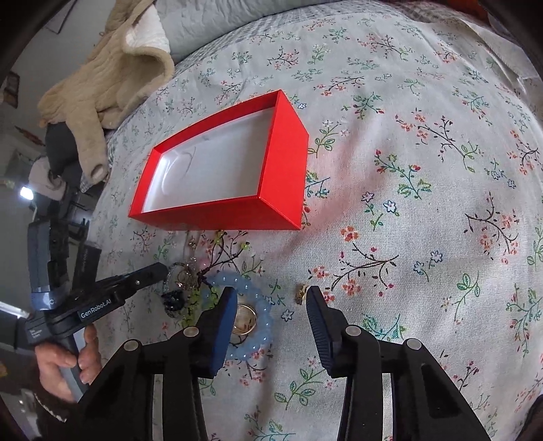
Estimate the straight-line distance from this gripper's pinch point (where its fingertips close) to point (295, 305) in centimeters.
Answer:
2.1

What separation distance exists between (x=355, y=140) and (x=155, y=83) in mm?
508

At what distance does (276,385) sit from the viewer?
124 mm

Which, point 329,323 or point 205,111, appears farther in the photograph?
point 205,111

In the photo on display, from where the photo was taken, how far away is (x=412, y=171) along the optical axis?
0.404 ft

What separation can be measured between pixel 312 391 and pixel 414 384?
0.300ft

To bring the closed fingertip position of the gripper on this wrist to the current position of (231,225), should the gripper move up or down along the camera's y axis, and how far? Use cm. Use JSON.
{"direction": "up", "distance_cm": 4.7}

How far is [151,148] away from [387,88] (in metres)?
0.428

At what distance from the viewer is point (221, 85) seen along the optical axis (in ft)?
0.953

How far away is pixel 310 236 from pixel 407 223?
69 millimetres

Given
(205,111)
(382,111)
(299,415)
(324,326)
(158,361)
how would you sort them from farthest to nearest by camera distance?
(205,111), (382,111), (299,415), (324,326), (158,361)

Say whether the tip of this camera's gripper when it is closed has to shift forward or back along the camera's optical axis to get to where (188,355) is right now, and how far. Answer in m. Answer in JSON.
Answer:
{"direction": "back", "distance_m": 0.066}

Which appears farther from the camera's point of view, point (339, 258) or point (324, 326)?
point (339, 258)

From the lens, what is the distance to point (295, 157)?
14.2 cm

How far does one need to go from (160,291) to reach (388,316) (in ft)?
0.753

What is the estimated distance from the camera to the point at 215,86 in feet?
0.971

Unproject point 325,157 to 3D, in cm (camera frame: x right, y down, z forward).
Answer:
(4.4, -6.8, 16.1)

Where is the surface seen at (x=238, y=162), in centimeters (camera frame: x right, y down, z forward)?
(-2.6, -5.8, 14.9)

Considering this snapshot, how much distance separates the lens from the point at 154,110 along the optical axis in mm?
381

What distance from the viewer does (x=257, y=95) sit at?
236 mm

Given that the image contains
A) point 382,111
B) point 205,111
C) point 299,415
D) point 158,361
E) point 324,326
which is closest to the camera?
point 158,361

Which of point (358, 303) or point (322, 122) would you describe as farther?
point (322, 122)

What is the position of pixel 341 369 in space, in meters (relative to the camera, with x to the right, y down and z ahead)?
(0.026, 0.049, 0.064)

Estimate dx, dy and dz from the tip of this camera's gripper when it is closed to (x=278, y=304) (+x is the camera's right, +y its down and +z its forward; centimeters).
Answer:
(0.3, 1.1, 1.6)

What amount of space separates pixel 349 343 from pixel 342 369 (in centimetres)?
1.1

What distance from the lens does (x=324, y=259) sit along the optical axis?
5.42 inches

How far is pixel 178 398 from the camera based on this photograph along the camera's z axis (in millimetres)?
43
